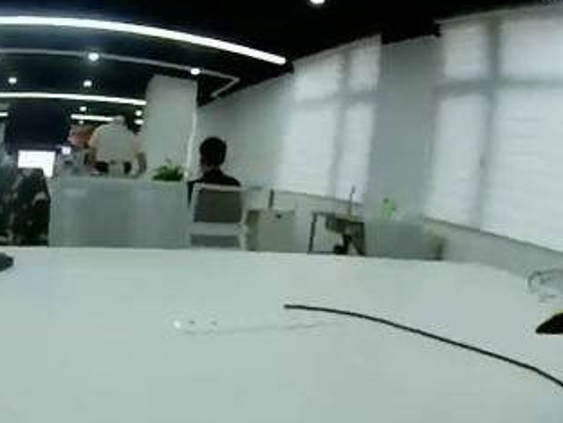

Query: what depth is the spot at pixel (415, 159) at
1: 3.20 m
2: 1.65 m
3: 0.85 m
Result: 1: 3.20 m
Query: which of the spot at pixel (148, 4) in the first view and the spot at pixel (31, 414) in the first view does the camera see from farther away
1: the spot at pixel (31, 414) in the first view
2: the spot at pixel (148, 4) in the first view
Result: 2: the spot at pixel (148, 4) in the first view
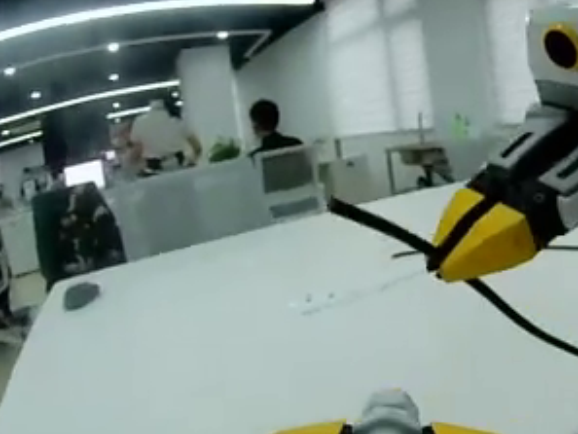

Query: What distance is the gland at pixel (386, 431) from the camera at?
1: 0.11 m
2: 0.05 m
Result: 1: 0.11 m
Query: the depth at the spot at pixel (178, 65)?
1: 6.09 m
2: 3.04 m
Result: 1: 6.09 m
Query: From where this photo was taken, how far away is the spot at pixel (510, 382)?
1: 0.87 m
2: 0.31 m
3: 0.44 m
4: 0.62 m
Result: 2: 0.31 m
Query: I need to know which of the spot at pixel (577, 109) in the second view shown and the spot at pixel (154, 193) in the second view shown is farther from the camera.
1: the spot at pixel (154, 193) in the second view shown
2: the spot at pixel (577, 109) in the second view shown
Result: 1: the spot at pixel (154, 193) in the second view shown
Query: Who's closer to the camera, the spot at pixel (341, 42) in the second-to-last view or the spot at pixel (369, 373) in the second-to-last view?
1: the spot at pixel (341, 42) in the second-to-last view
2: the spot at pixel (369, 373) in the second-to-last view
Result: 2: the spot at pixel (369, 373) in the second-to-last view
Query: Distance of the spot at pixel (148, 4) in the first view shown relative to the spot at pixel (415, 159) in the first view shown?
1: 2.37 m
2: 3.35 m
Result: 2: 3.35 m
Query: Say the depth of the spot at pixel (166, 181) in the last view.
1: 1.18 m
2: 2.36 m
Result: 1: 1.18 m
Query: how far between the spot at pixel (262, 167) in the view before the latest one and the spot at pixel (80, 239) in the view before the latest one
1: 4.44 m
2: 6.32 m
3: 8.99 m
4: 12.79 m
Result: 1: 4.44 m
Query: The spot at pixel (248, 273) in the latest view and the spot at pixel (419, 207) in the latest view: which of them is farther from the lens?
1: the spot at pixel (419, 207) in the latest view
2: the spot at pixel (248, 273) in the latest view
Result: 1: the spot at pixel (419, 207) in the latest view
